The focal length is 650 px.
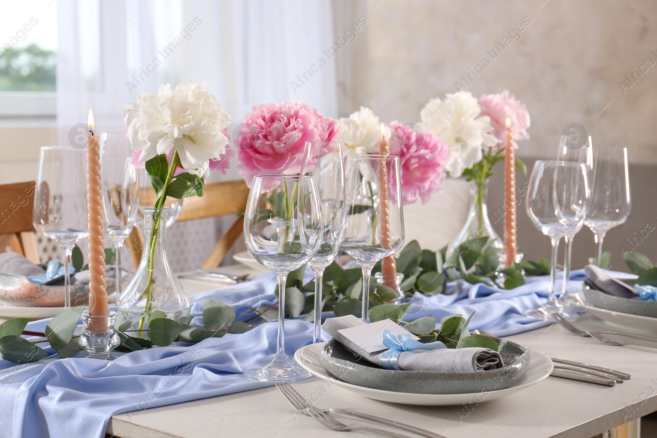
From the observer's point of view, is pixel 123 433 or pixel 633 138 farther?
pixel 633 138

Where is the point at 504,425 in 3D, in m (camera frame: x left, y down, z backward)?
(-0.16, 0.19, -0.60)

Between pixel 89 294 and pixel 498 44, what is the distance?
2.61m

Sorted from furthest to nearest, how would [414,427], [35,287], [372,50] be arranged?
[372,50] → [35,287] → [414,427]

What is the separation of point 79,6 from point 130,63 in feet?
0.98

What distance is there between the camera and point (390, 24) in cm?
361

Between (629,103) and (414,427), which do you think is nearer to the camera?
(414,427)

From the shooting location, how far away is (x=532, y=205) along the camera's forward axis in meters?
1.12

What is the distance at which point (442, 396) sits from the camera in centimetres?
60

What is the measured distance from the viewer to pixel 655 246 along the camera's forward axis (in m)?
2.29

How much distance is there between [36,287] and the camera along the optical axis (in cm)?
104

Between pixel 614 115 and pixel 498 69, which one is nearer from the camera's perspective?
pixel 614 115

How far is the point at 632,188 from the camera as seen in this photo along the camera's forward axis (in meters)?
2.25

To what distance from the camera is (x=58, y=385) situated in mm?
703

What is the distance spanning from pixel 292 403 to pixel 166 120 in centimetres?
39

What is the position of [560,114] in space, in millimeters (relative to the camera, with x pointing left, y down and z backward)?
(-986, -445, -2758)

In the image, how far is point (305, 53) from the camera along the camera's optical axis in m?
3.51

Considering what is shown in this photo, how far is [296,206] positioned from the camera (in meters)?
0.69

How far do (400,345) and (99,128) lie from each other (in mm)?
2236

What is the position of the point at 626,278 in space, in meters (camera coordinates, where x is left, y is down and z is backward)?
(-0.55, 0.11, -1.21)

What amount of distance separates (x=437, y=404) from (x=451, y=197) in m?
1.70

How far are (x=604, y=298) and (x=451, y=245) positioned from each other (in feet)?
1.74

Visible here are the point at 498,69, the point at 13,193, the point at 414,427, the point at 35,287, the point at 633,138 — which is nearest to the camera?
the point at 414,427
